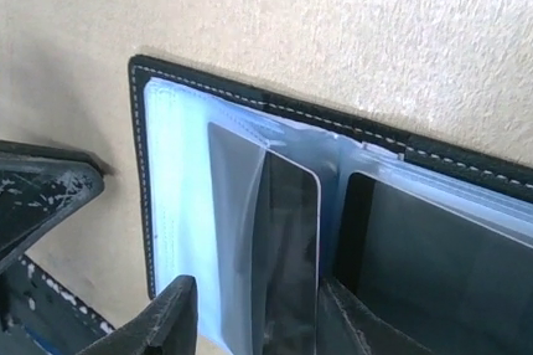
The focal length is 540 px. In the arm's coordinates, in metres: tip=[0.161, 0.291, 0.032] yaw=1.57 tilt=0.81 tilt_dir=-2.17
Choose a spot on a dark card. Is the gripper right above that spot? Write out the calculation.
Dark card: at (289, 271)
Spot straight below the gripper: (288, 264)
Offset right in the picture: about 0.001 m
Offset up in the picture: about -0.003 m
Picture right, in the arm's axes = (cos(yaw), sin(yaw)) = (cos(1.57), sin(1.57)) = (0.001, 1.000)
Picture up, in the arm's axes = (-sin(yaw), cos(yaw)) = (-1.000, 0.001)
Move = offset right * picture right + offset up * picture up = 0.001 * (0.001, 1.000) + (-0.003) * (-1.000, 0.001) = (0.003, 0.001) m
Target = tip + move = (0.161, 0.291) + (0.003, 0.001) = (0.164, 0.292) m
Length of the move = sqrt(0.003^2 + 0.001^2) = 0.003 m
Lined up (within 0.02 m)? 0.003 < 0.02, so yes
